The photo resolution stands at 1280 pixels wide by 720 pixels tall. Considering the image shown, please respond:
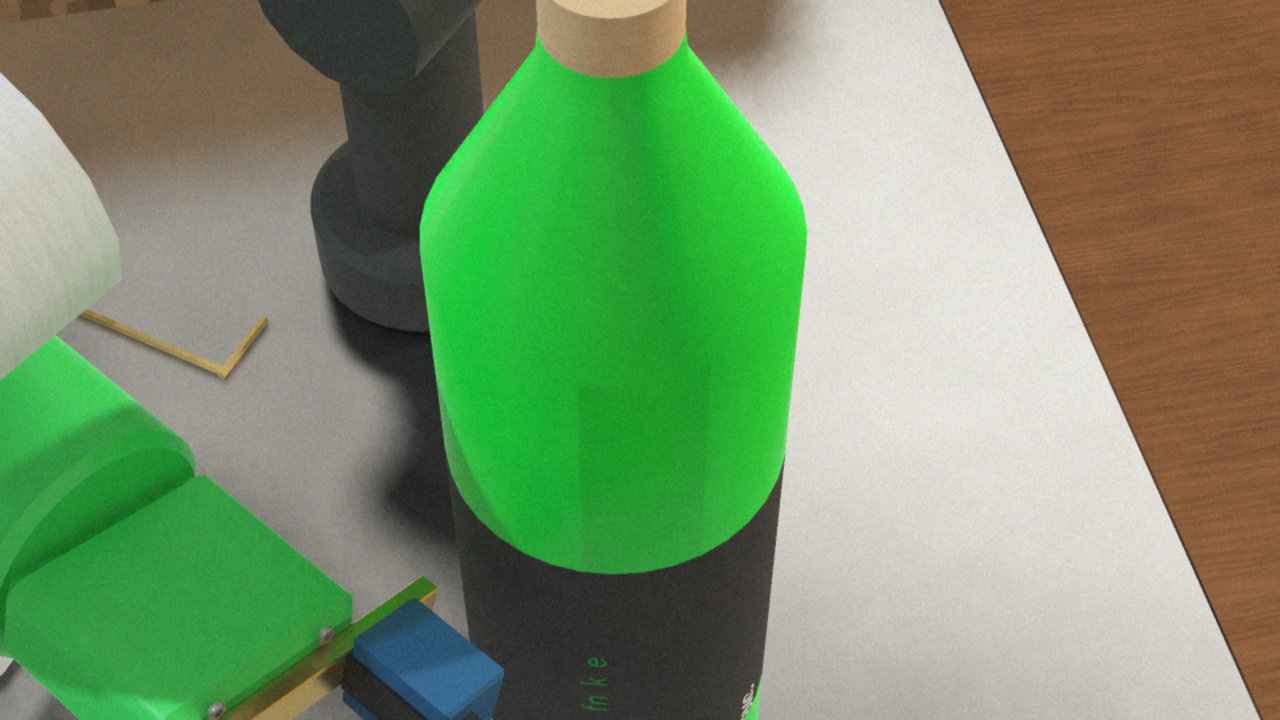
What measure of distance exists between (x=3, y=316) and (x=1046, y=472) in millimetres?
394

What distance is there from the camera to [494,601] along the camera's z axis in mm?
532

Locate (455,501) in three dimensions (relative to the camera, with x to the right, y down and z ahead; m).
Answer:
(-0.047, 0.036, 0.521)

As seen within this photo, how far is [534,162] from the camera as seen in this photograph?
0.419 metres

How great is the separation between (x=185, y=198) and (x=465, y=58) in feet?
0.544

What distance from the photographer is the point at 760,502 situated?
50.5 centimetres

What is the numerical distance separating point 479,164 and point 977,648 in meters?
0.299

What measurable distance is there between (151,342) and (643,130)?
0.368m

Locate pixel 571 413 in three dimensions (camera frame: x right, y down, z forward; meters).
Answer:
(-0.015, 0.012, 0.443)

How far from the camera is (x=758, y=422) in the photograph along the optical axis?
1.547 feet

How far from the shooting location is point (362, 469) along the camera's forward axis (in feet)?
2.299

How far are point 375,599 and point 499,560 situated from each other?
0.556ft

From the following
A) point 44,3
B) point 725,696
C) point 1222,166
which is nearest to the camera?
point 725,696

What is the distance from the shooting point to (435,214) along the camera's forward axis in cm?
45.2

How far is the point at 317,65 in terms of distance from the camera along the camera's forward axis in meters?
0.650

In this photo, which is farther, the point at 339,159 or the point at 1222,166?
the point at 1222,166

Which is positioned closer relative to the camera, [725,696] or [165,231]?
[725,696]

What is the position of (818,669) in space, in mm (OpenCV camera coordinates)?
(58, 100, 654)

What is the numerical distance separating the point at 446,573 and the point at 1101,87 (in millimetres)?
1605

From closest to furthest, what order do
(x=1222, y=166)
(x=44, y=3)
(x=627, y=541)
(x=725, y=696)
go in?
(x=627, y=541) < (x=725, y=696) < (x=44, y=3) < (x=1222, y=166)

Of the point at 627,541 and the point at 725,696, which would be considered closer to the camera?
the point at 627,541

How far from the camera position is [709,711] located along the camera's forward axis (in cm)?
57.0

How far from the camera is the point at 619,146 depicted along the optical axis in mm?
411
